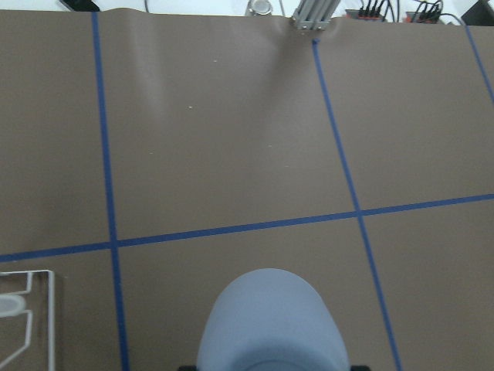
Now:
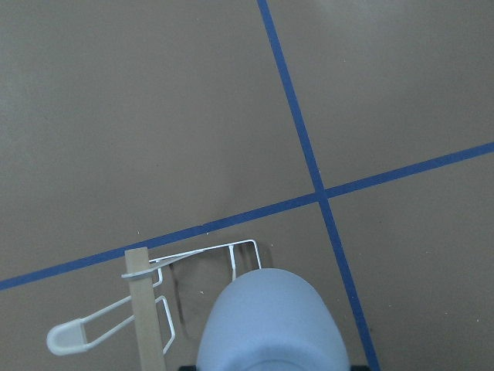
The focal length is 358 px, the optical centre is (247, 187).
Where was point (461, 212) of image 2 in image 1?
[208, 269]
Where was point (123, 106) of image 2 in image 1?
out of view
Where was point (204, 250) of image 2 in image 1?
[7, 273]
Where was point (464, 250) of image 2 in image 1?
[206, 295]
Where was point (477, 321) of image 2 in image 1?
hidden
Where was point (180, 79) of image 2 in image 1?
[24, 141]
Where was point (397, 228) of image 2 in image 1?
[163, 275]
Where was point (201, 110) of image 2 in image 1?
[35, 166]
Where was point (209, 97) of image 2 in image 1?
[44, 158]
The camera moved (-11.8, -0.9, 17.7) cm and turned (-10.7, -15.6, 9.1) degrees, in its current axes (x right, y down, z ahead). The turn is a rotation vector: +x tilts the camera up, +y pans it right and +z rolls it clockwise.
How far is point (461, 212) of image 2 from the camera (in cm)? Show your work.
Same point in image 1: (208, 269)
Lens distortion: small
With the camera's turn undone = (208, 269) rotated by (10.7, 15.6, -9.1) degrees = (314, 198)
Disparity in x = 314 − 461 = -147 px
Pixels from centre = 314 − 247 = 67 px
Depth = (focal length × move right − pixels from centre × move ahead) / disparity = (358 × (-11.8) − 67 × 17.7) / (-147) = (-4224.4 − 1185.9) / (-147) = -5410.3 / (-147) = 36.8 cm
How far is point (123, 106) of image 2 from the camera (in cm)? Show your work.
Same point in image 1: out of view, so can't triangulate
Depth by eye ≈ 41.4 cm
